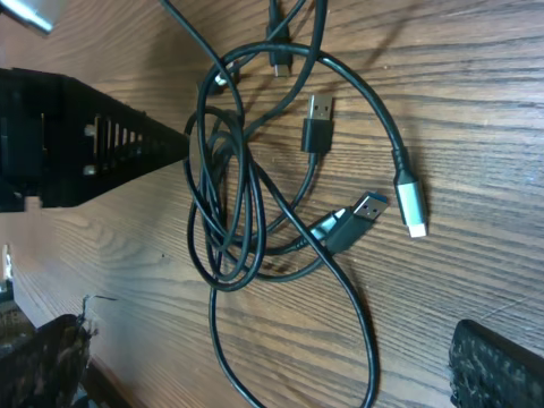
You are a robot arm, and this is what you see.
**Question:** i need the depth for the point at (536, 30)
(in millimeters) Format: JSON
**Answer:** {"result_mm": 133}

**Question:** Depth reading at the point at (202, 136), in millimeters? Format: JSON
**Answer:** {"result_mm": 239}

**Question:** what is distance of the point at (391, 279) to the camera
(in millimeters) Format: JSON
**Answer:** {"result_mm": 185}

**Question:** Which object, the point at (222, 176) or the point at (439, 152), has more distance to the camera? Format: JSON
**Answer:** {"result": "point at (222, 176)"}

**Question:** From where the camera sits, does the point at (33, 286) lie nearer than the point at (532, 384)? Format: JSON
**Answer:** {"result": false}

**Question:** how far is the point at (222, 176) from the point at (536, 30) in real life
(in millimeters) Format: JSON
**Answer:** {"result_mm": 192}

